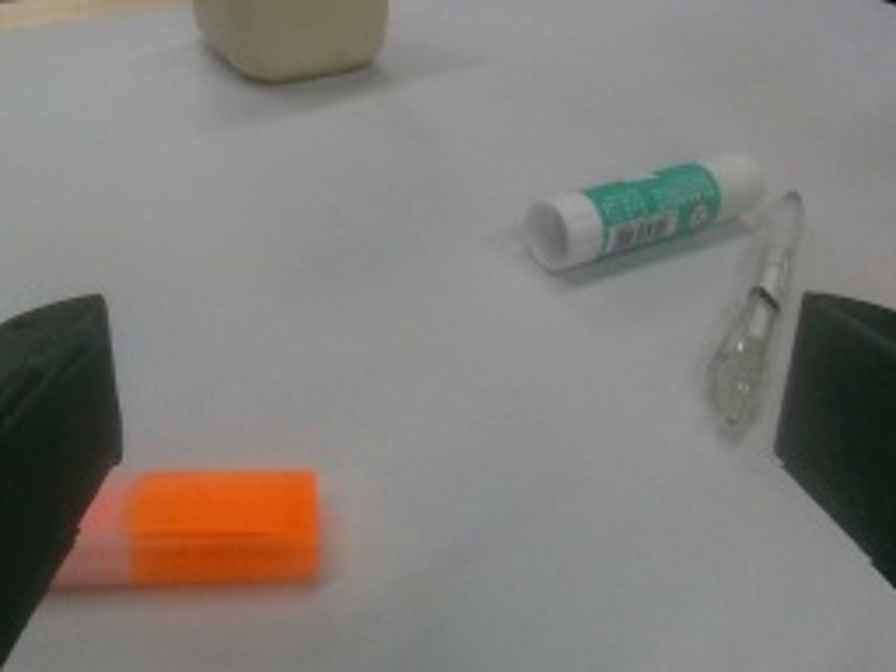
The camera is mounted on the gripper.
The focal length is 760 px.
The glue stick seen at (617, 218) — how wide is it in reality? 2.4cm
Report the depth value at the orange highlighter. 16.7cm
